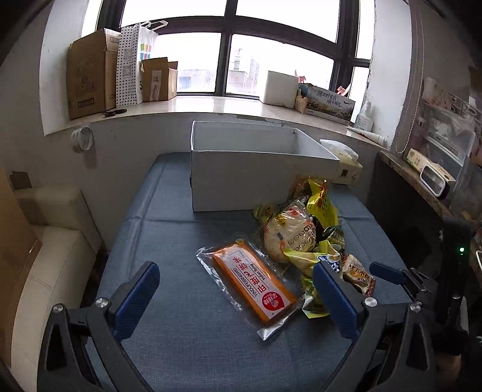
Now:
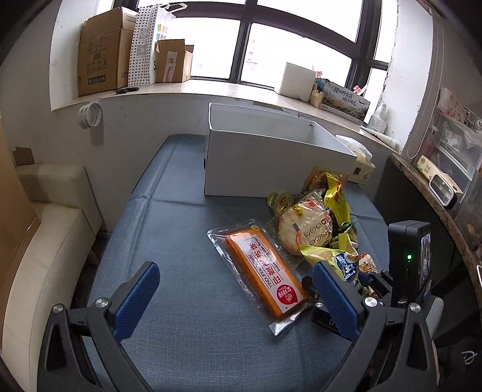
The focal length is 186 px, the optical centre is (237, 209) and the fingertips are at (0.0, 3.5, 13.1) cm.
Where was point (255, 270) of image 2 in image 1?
[240, 281]
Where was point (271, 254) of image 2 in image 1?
[255, 264]
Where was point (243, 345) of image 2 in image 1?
[234, 349]
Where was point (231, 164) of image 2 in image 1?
[215, 181]
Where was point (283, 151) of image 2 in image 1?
[265, 163]
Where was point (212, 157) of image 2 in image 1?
[197, 175]
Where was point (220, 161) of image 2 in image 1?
[205, 178]
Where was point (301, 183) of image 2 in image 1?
[286, 191]
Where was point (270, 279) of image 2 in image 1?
[255, 289]
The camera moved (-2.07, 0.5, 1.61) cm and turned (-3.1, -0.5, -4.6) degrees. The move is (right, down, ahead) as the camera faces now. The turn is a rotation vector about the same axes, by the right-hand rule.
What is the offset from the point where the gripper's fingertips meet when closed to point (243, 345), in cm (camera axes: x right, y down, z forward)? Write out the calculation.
Same point in image 1: (234, 349)
Lens distortion: too large to triangulate
Depth ~ 15.9 cm
Right of the camera ~ 0.6 cm
Down from the camera ~ 14.5 cm
From the fingertips = (right, down, depth) - fingertips = (0.6, 14.5, 15.9) - (0.0, 3.5, 13.1) = (0.6, 11.0, 2.8) cm
Between the fingers? no
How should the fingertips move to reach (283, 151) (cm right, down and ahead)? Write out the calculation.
Same point in image 1: (265, 163)
Lens distortion: too large to triangulate
Depth ~ 27.9 cm
Right of the camera ~ 7.3 cm
Down from the camera ~ -9.2 cm
From the fingertips = (right, down, depth) - fingertips = (7.3, -9.2, 27.9) - (0.0, 3.5, 13.1) = (7.3, -12.7, 14.8) cm
Between the fingers? no
